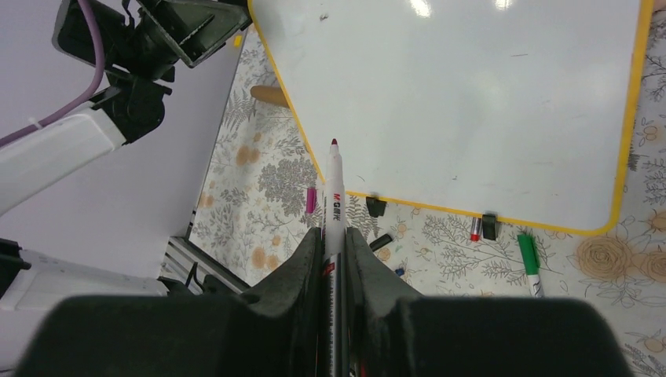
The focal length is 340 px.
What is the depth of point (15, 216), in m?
0.626
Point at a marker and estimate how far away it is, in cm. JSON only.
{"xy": [334, 331], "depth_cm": 9.9}
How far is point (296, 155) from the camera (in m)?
0.605
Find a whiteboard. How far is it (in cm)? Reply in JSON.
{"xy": [470, 96], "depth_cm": 29.6}
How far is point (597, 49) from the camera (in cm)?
22.4
